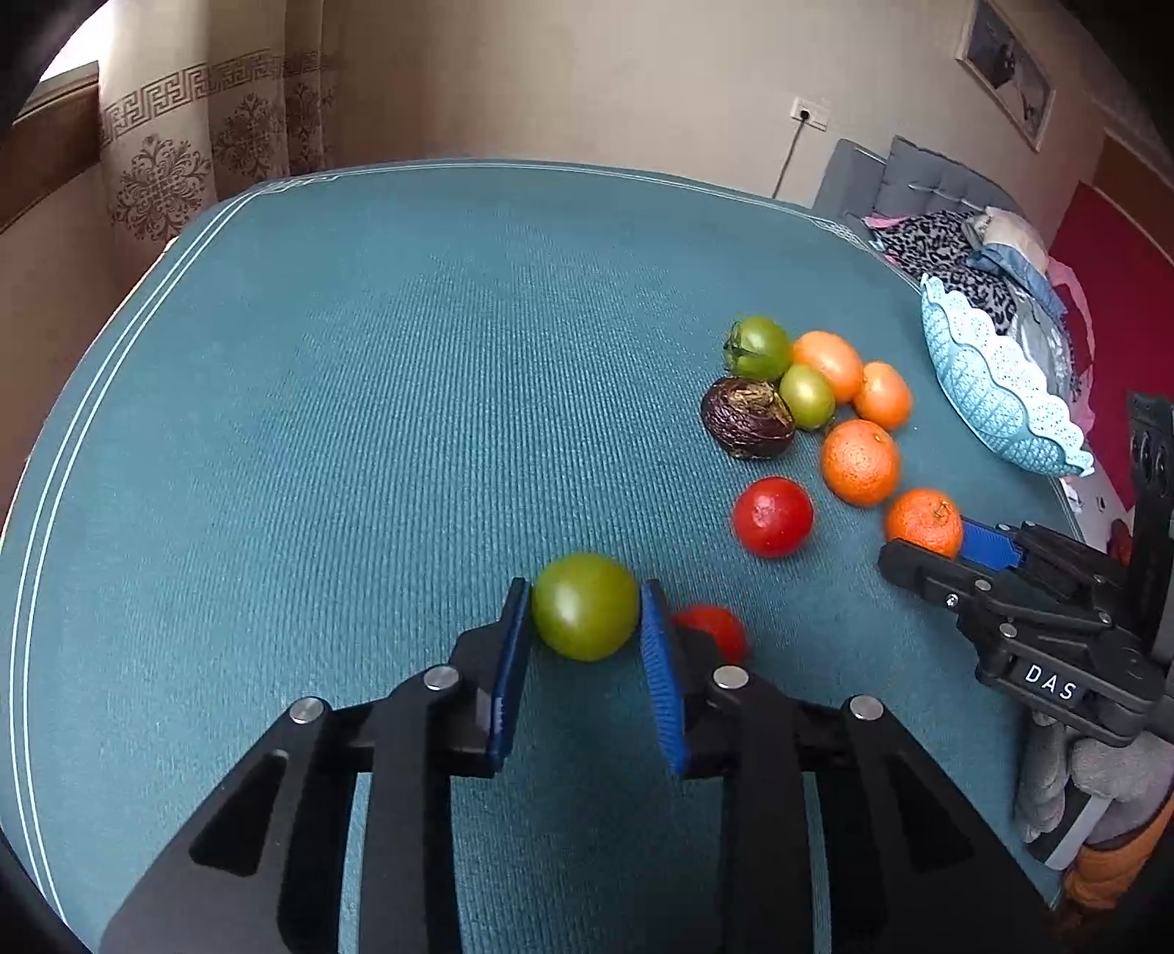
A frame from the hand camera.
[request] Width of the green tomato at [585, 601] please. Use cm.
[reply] 3 cm
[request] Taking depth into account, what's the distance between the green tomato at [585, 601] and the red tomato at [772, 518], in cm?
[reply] 7 cm
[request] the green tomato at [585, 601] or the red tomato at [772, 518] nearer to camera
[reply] the green tomato
